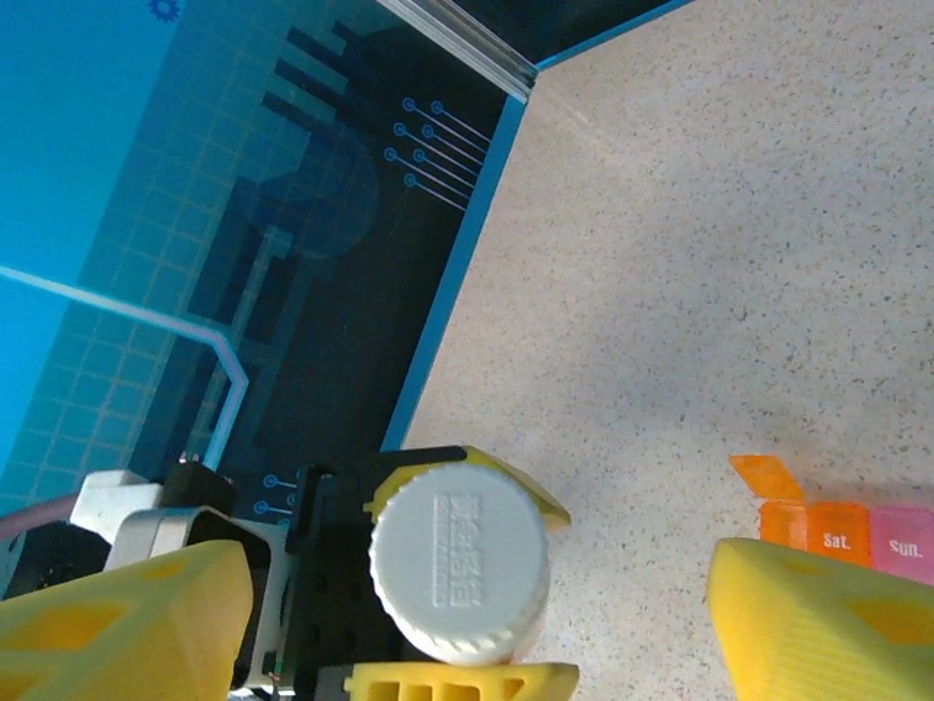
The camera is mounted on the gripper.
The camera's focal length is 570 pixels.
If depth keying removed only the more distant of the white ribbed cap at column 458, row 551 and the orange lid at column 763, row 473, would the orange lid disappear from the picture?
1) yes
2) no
1)
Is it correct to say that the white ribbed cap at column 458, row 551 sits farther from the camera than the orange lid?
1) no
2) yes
1)
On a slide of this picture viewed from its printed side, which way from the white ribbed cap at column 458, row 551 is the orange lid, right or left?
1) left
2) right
2)
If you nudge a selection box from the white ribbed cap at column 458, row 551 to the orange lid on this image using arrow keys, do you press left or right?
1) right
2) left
1)
